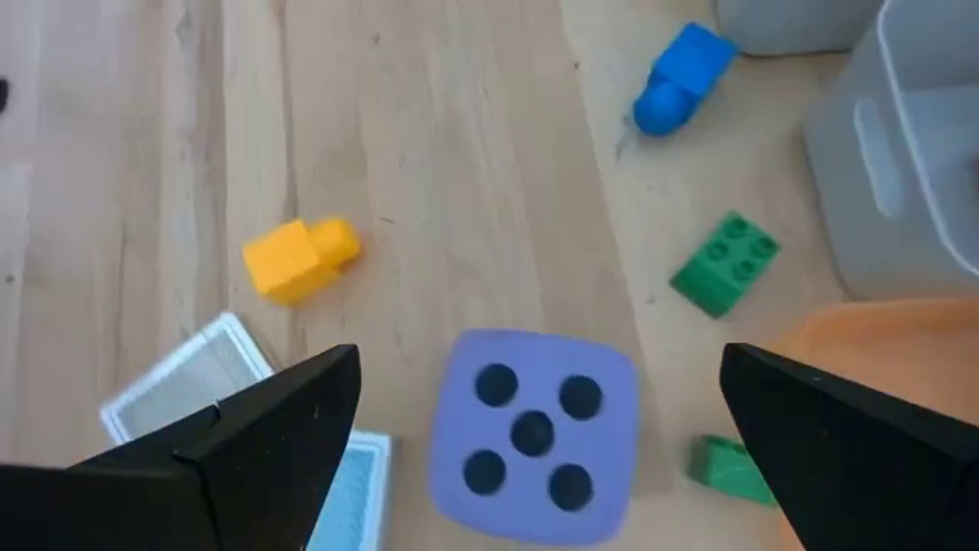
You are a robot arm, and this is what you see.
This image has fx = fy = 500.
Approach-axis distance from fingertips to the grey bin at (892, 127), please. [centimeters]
About 12.1 cm.
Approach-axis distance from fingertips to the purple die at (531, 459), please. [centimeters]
About 5.4 cm.
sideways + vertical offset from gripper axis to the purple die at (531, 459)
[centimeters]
Right: 0.4 cm, then down: 7.3 cm.
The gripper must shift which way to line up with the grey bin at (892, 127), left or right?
Right.
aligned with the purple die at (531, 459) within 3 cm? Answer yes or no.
No.
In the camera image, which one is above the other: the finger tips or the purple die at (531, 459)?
The finger tips.
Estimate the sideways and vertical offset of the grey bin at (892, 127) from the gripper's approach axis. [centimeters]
Right: 15.9 cm, then up: 4.3 cm.
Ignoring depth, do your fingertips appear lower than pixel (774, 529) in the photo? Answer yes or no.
No.
